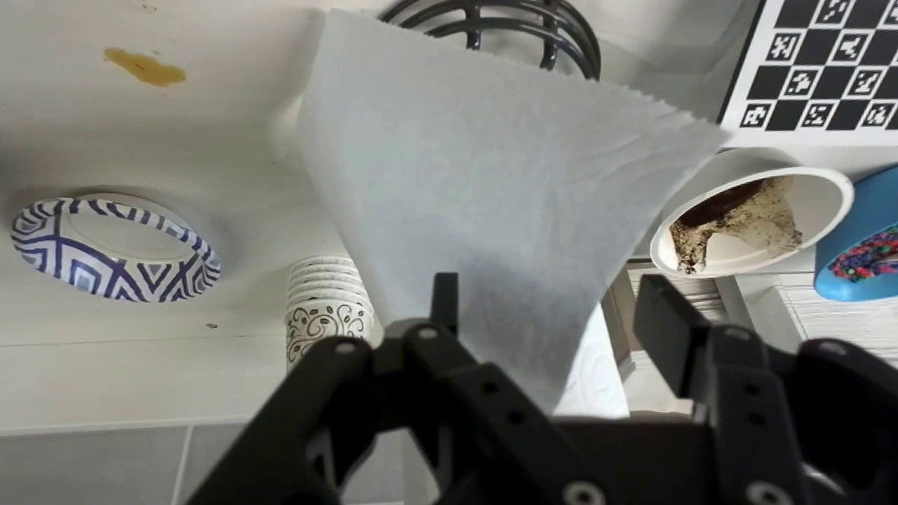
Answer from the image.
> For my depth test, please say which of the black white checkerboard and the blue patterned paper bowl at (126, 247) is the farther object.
the blue patterned paper bowl
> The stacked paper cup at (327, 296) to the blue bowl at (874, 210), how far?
about 488 mm
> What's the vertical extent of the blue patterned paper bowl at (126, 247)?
about 38 mm
